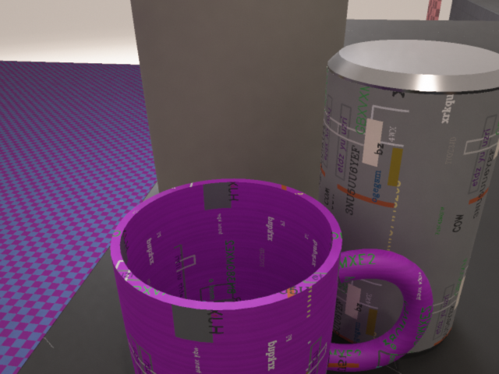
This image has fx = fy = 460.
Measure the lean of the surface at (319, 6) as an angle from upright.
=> 1°
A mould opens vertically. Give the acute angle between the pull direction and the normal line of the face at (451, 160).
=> 90°
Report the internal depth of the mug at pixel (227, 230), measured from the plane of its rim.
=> 72 mm
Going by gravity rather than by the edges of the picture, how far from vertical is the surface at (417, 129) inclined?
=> 0°
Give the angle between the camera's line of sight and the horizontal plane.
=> 28°
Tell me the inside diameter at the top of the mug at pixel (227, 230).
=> 68 mm
